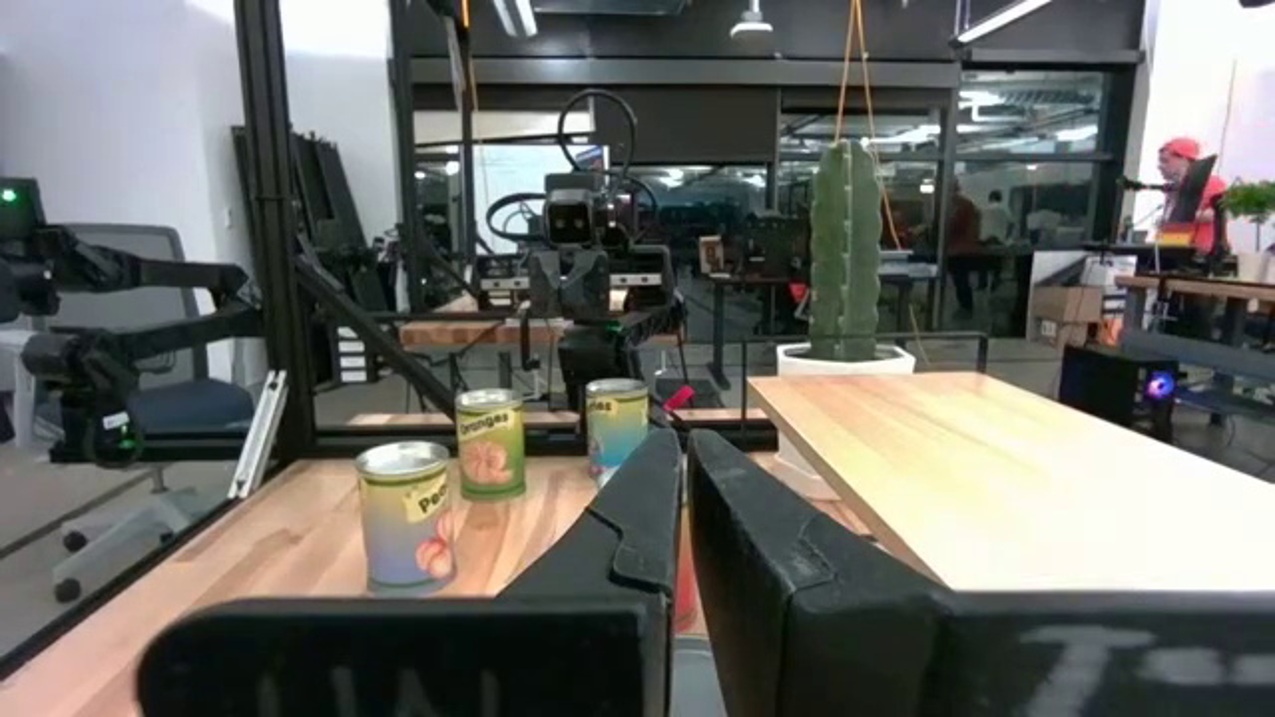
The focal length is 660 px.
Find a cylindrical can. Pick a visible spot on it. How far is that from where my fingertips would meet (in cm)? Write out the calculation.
Where the fingertips would meet: at (697, 469), depth ≈ 10.9 cm
Cylindrical can: at (401, 467), depth ≈ 46.7 cm
Forward = object depth - fingertip depth = 46.7 - 10.9 = 35.8 cm
Right of the fingertips ≈ -17.7 cm
Down from the fingertips ≈ 6.0 cm
Straight-line distance = √(forward² + right² + down²) = √(35.8² + (-17.7)² + 6.0²) = 40.4 cm
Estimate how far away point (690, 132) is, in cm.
442.5
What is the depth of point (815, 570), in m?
0.06
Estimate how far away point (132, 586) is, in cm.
48.8
